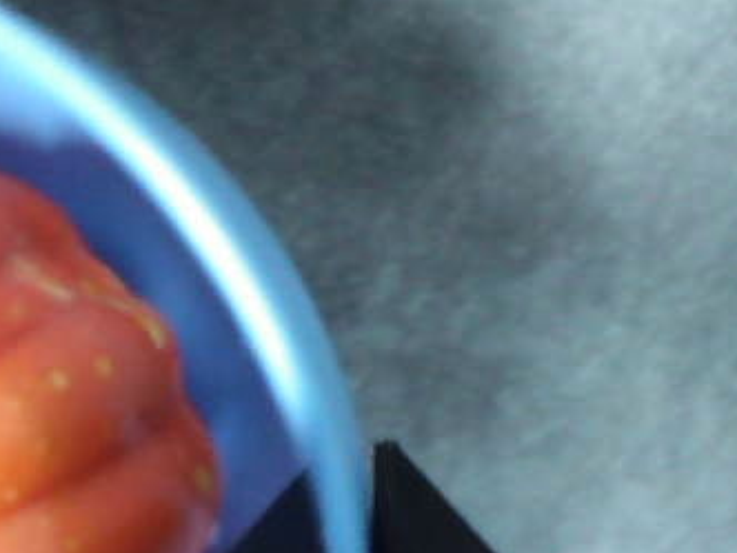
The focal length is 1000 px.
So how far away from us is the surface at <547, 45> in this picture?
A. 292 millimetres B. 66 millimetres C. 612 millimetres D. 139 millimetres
D
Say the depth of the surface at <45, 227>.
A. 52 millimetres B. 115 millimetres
B
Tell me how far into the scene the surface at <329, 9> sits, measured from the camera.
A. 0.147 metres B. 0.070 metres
A
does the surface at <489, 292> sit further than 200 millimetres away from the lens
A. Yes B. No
B
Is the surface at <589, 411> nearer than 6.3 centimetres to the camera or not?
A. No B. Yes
A
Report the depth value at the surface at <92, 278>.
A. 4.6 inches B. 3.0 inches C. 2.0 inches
A
